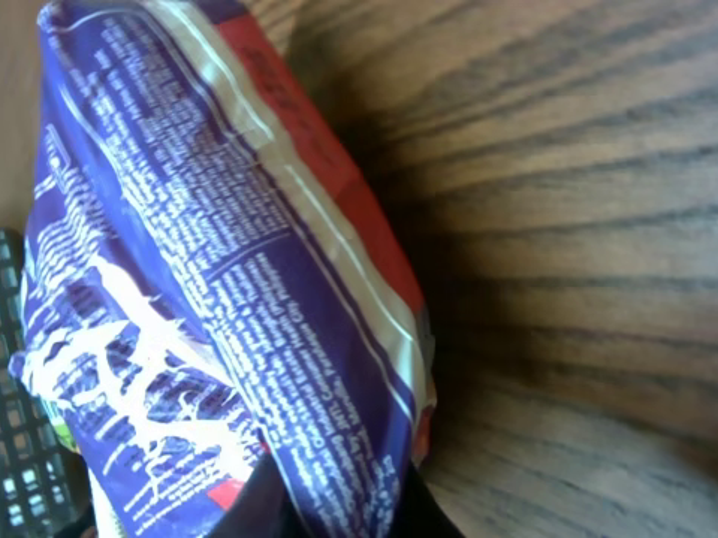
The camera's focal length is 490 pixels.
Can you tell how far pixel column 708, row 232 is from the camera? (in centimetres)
7.3 centimetres
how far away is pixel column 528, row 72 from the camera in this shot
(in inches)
3.5 inches
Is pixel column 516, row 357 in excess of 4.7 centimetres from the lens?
Yes
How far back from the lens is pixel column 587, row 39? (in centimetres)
8.0 centimetres
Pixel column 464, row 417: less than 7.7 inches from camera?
Yes
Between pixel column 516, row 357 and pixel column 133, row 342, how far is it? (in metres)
0.081 metres
